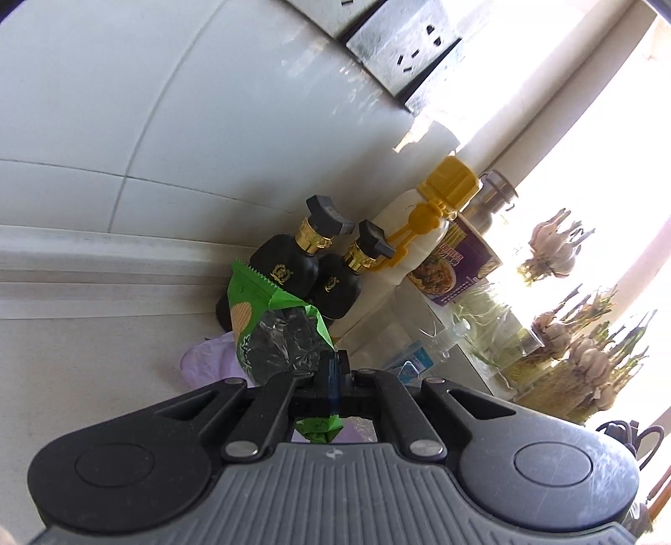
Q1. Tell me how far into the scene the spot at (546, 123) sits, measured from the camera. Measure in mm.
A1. 363 millimetres

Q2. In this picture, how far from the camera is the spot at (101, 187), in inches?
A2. 6.0 inches

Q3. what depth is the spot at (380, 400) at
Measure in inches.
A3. 3.5 inches

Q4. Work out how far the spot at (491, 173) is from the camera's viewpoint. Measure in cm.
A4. 35.8 centimetres

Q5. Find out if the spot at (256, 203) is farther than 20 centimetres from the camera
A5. yes

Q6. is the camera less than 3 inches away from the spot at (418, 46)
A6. no

